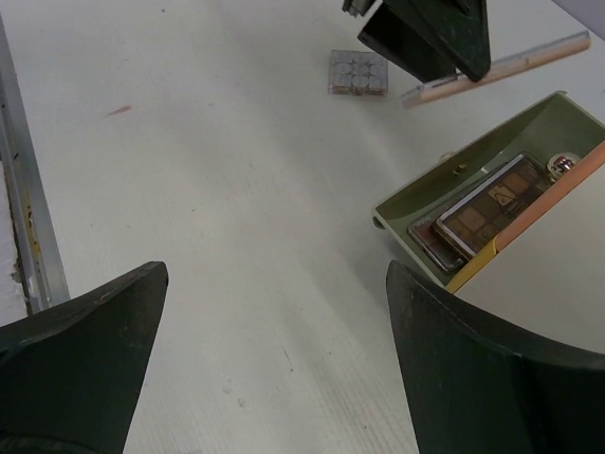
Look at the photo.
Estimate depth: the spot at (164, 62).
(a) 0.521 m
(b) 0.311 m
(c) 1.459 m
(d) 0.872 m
a
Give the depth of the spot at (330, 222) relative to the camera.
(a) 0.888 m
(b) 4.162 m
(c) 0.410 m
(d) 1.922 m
c
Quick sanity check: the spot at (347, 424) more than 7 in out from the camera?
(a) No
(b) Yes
b
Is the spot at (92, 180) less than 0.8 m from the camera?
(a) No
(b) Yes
b
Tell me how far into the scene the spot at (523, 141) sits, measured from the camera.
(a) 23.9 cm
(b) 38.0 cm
b
